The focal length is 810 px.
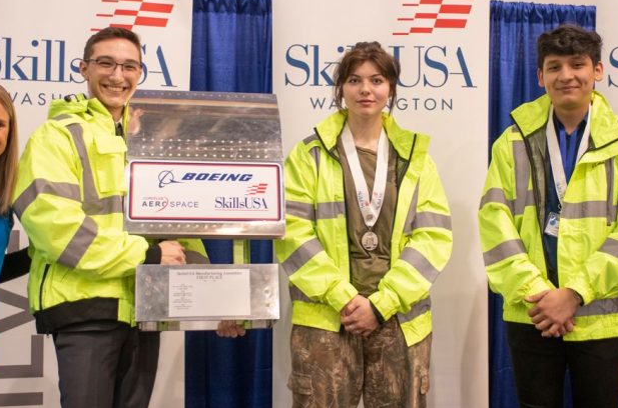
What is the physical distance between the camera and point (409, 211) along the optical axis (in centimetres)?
271

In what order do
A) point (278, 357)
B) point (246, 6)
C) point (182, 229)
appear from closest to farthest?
1. point (182, 229)
2. point (278, 357)
3. point (246, 6)

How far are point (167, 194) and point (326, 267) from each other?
60 cm

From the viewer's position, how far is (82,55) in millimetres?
3398

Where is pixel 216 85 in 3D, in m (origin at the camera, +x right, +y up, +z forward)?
(-0.44, 0.57, 3.86)

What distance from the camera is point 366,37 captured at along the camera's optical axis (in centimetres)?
337

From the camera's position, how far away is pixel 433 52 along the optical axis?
336 cm

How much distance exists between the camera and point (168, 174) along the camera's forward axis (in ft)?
7.45

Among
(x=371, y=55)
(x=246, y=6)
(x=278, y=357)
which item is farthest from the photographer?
(x=246, y=6)

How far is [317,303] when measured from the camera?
2.64 m

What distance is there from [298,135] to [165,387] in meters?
1.18

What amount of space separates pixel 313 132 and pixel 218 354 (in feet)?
3.83

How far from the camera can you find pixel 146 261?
2328mm

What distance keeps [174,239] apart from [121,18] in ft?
4.44

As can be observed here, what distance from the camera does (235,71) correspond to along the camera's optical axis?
388cm

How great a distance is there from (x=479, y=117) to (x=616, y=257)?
3.53 feet

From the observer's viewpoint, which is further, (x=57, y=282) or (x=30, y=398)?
(x=30, y=398)

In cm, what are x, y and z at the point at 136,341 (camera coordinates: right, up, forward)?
(-51, -41, 245)

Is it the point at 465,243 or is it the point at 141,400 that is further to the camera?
the point at 465,243

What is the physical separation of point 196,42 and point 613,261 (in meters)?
2.26

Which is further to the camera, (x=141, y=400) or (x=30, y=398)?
(x=30, y=398)

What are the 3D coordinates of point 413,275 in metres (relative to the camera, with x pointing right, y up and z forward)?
(0.34, -0.23, 2.59)

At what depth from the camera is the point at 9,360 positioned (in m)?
3.44
